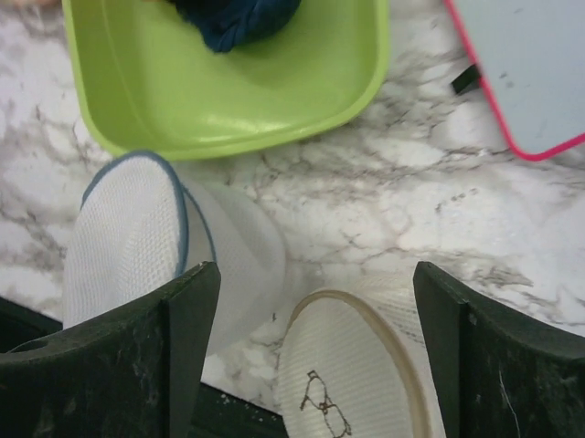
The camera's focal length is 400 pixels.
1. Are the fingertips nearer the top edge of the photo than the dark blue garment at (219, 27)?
no
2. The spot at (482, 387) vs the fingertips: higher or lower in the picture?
lower
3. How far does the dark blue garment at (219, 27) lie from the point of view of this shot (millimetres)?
347 millimeters
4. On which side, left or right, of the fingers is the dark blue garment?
left
